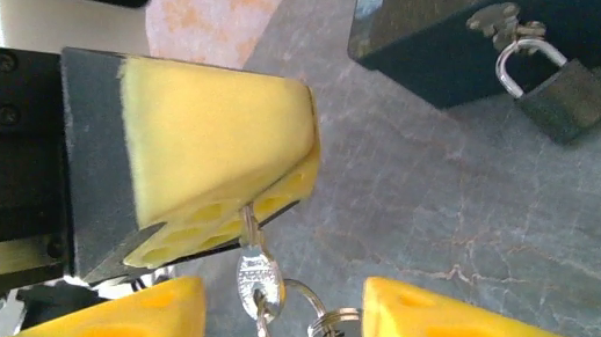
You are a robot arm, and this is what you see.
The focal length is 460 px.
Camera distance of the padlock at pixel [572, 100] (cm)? Around 20.3 centimetres.
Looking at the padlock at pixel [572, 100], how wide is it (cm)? I'd say 3.2 centimetres.
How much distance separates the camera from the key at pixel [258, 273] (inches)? 3.9 inches.
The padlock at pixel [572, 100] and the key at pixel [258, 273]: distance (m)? Straight line: 0.177 metres.
